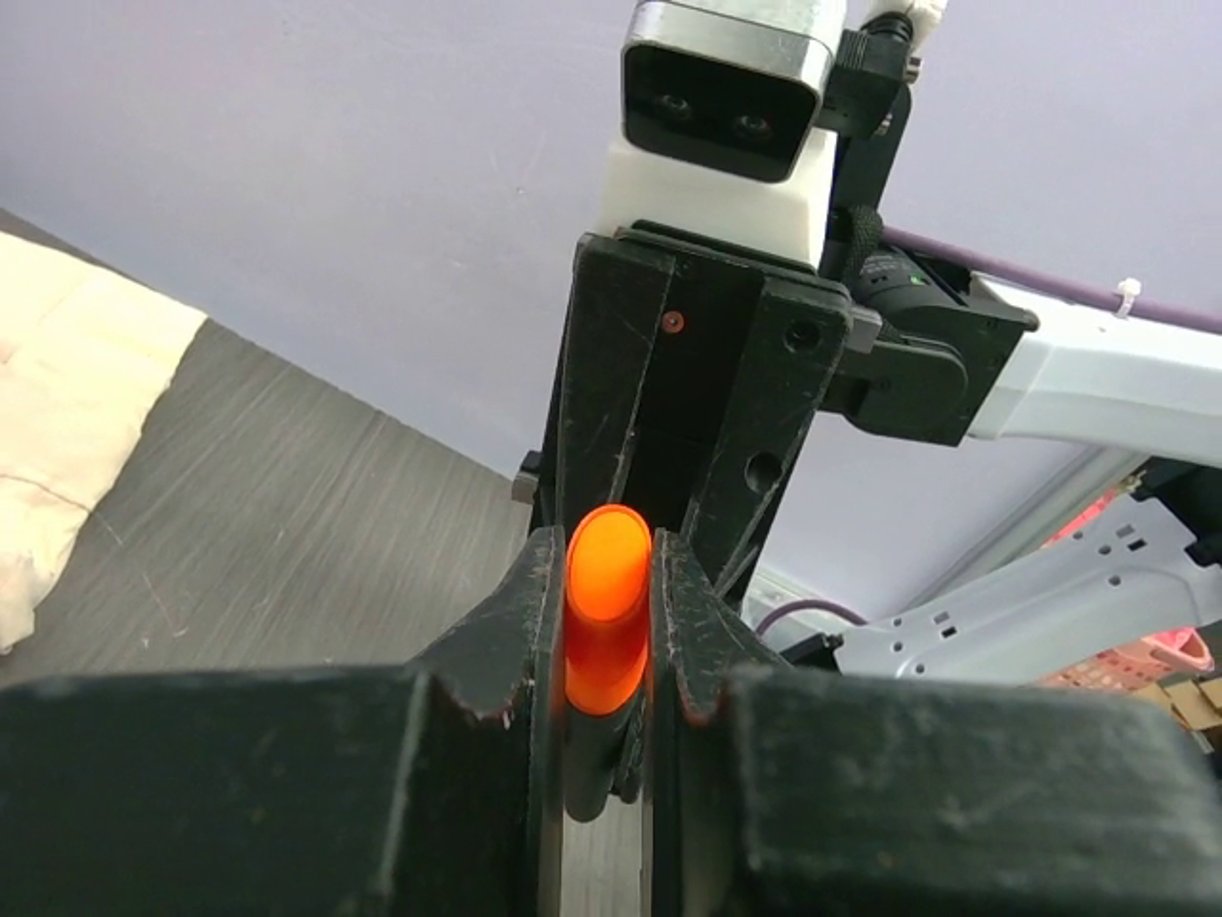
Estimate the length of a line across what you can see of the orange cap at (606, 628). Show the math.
Physical size ~ 3.9 cm
Endpoints: (604, 713), (609, 505)
Apparent size = sqrt((609 - 604)**2 + (713 - 505)**2) = 208 px
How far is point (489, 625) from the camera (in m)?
0.094
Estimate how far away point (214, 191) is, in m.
0.609
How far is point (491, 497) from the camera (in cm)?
64.0
